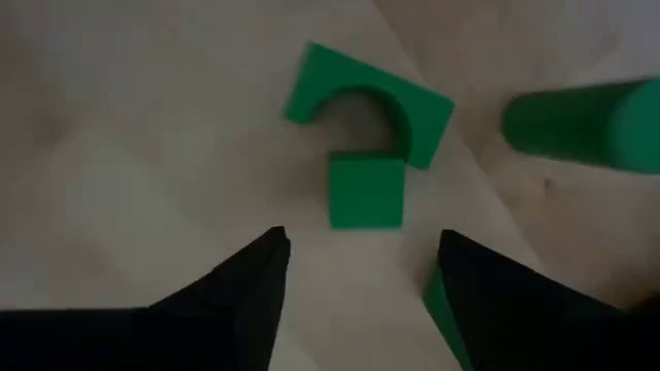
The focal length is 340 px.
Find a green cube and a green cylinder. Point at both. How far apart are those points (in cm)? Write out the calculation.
Green cube: at (365, 190), depth ~ 12.9 cm
Green cylinder: at (583, 126), depth ~ 11.0 cm
Offset across the image ~ 7.4 cm
Depth offset = 12.9 - 11.0 = 1.9 cm
Straight-line distance = sqrt(offset across the image**2 + depth offset**2) = sqrt(7.4**2 + 1.9**2) = 7.6 cm
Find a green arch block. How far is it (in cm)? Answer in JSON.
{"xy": [380, 81], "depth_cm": 11.8}
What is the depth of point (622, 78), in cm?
15.5
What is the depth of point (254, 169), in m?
0.156
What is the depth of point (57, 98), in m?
0.146
